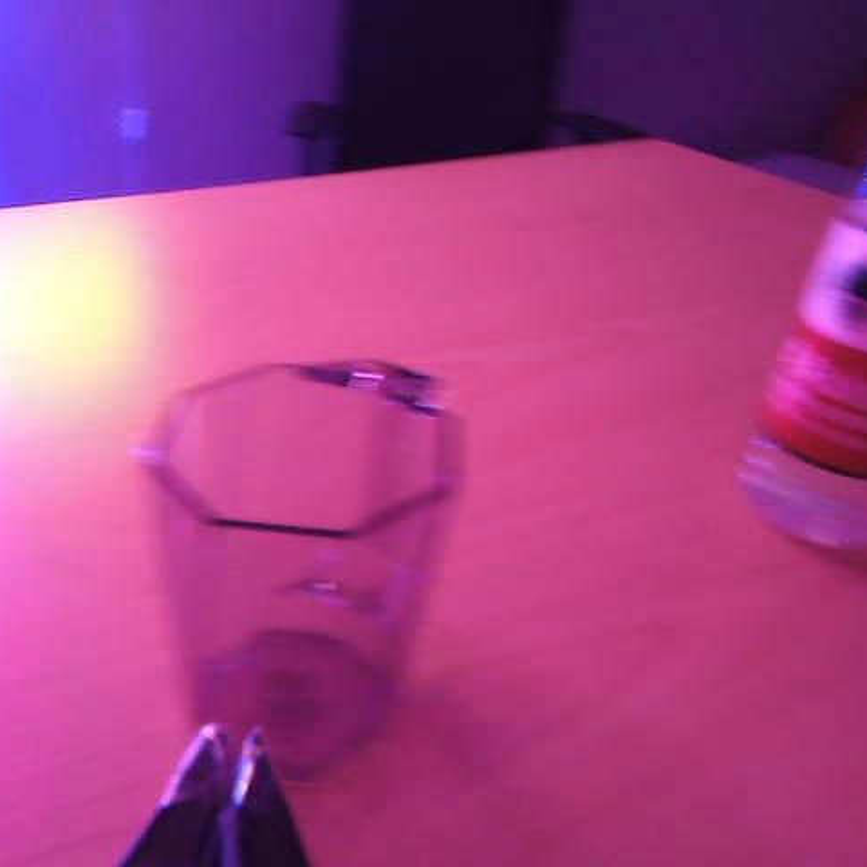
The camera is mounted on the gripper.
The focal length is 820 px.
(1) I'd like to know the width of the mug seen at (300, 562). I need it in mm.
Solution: 73 millimetres
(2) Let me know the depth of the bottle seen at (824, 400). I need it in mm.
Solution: 318 millimetres
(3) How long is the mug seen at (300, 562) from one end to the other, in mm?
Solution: 117 millimetres
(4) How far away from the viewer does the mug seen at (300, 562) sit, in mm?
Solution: 188 millimetres
